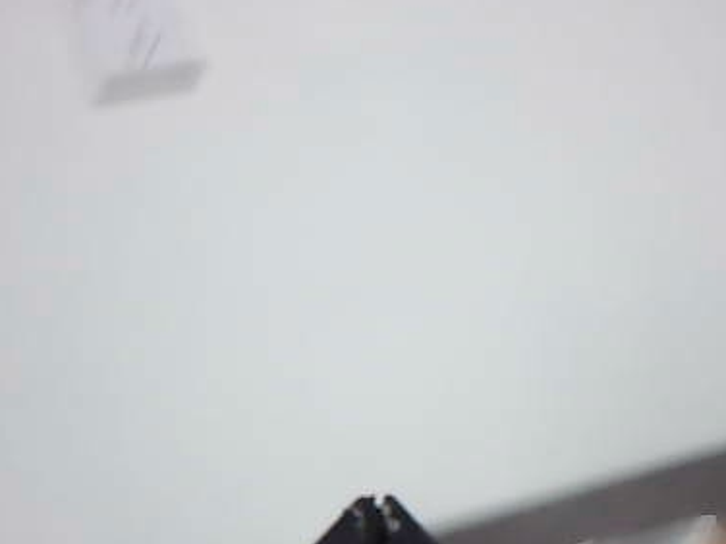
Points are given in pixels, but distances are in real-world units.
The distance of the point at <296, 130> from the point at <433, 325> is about 21.6 centimetres.
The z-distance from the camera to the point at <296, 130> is 76.3 centimetres.
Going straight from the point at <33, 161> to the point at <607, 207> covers 50.4 centimetres.
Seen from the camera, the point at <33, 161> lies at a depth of 72.2 centimetres.
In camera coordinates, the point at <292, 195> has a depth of 77.1 centimetres.
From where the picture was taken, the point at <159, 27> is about 72.7 centimetres away.
